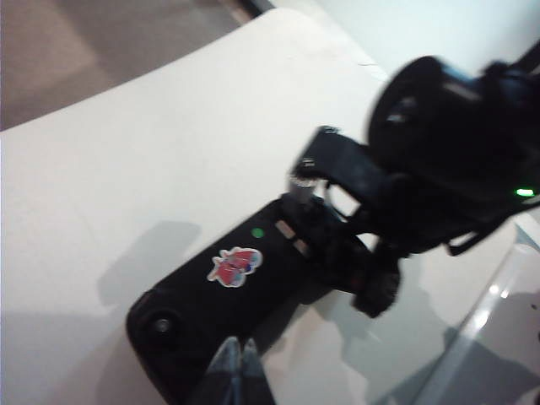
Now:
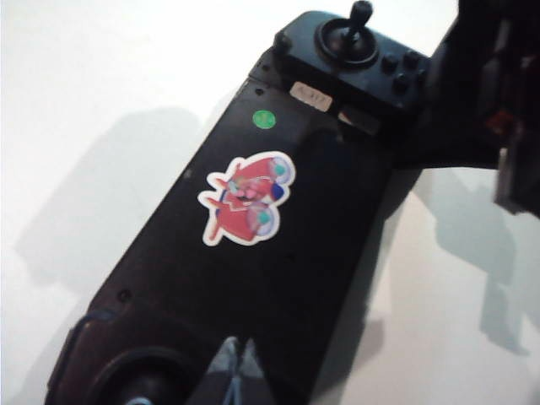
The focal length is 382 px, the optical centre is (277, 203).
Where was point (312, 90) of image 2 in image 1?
[286, 227]
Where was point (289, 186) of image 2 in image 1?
[255, 268]
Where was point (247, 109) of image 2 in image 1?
[252, 225]
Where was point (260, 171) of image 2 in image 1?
[245, 256]
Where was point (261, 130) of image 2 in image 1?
[254, 237]
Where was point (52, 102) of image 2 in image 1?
[168, 193]
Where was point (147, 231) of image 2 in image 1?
[186, 265]
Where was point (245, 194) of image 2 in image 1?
[233, 264]
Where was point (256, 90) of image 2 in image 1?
[260, 218]
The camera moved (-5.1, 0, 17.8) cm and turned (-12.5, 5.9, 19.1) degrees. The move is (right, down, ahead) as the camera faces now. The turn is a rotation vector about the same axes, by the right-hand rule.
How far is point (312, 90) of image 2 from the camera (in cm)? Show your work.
In image 1: (286, 227)
Lens distortion: small
Corrected for the turn = (286, 227) rotated by (12.5, -5.9, -19.1) degrees = (241, 147)
Parallax in x = 241 - 312 = -71 px
Pixels from centre = 241 - 277 = -36 px
Depth = (focal length * move right - pixels from centre * move ahead) / parallax = (382 * (-5.1) - (-36) * 17.8) / (-71) = (-1948.2 - (-640.8)) / (-71) = -1307.4 / (-71) = 18.4 cm
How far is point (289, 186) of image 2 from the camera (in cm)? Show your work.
In image 1: (255, 268)
Lens distortion: small
Corrected for the turn = (255, 268) rotated by (12.5, -5.9, -19.1) degrees = (225, 196)
Parallax in x = 225 - 289 = -64 px
Pixels from centre = 225 - 277 = -52 px
Depth = (focal length * move right - pixels from centre * move ahead) / parallax = (382 * (-5.1) - (-52) * 17.8) / (-64) = (-1948.2 - (-925.6)) / (-64) = -1022.6 / (-64) = 16.0 cm
